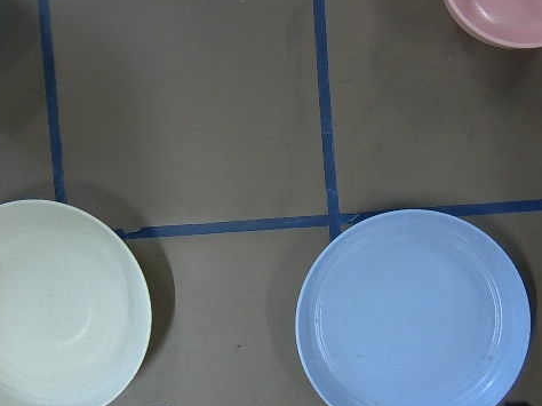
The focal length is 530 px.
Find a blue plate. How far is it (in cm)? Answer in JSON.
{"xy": [412, 323], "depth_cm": 47.4}
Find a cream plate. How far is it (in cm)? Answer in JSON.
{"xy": [38, 311], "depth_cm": 48.4}
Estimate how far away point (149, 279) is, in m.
0.482
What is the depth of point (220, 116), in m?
0.472
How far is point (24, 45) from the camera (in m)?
0.474
